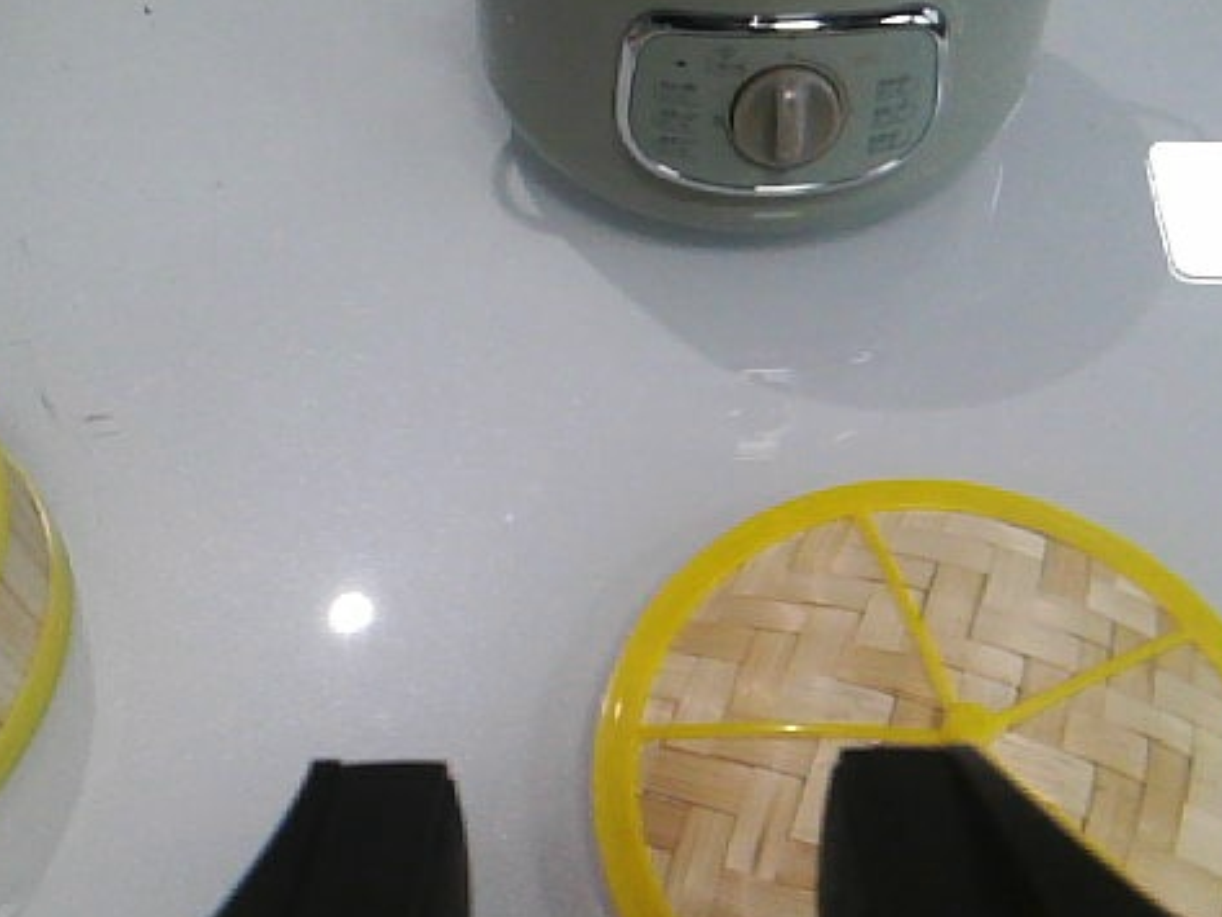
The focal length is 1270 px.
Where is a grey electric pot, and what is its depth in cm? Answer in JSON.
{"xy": [766, 73], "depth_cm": 45.5}
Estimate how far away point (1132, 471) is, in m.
0.484
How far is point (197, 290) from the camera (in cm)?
54.2
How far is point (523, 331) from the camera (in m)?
0.527
